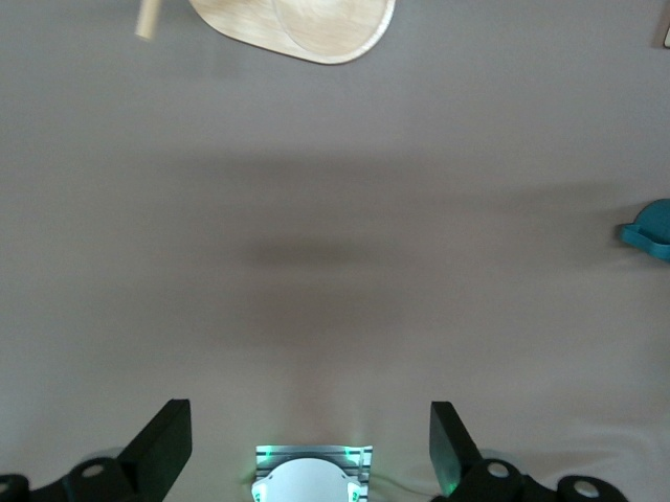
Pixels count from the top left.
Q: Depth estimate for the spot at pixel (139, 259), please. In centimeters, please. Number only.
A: 52.5
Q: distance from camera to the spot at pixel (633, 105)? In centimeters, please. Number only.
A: 47.9
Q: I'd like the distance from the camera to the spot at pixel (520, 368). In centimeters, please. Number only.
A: 63.2
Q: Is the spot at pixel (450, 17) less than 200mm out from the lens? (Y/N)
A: N
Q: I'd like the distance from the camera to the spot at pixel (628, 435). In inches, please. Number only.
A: 27.8
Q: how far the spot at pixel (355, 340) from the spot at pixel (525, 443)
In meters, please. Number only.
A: 0.379
